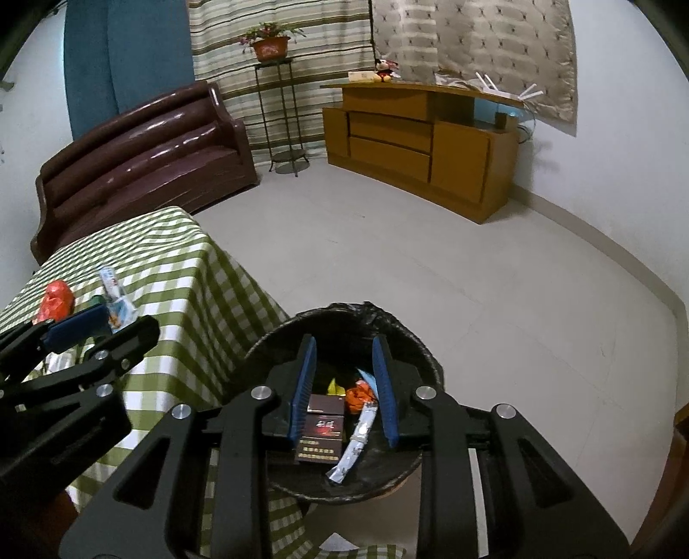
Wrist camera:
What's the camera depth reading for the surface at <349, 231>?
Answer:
1.255 metres
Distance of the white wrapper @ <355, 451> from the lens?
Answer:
0.245 metres
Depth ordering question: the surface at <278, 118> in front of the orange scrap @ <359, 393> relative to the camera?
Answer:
no
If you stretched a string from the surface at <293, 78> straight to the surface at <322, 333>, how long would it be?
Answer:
2.122 metres
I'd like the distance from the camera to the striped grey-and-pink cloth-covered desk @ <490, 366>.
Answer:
No striped grey-and-pink cloth-covered desk in view, so I can't say.
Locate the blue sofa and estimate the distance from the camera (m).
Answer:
This image doesn't seem to have a blue sofa in it.
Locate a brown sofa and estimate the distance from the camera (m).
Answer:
<142, 159>, 1.443 metres
